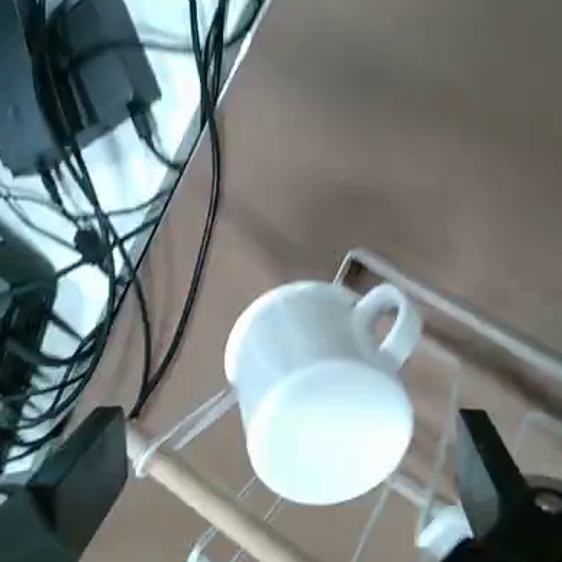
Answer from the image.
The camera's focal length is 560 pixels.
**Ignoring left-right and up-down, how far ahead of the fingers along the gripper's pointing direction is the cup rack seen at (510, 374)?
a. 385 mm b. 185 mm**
b

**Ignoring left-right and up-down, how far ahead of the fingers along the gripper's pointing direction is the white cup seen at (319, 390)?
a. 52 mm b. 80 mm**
a

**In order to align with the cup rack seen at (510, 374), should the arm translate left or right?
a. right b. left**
a

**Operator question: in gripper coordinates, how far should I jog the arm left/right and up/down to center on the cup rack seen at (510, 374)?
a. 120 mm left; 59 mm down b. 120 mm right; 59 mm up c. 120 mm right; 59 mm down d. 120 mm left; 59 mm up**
c

